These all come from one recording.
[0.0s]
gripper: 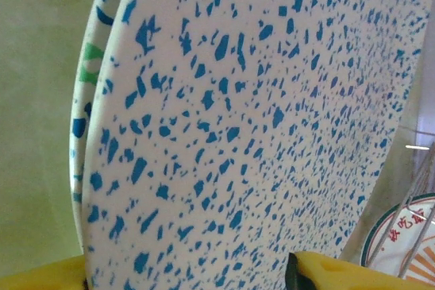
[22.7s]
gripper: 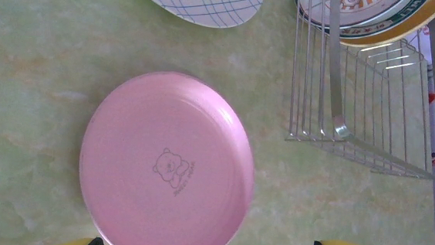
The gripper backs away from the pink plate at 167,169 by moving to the right.
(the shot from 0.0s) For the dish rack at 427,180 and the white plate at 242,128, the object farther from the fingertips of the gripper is the dish rack.
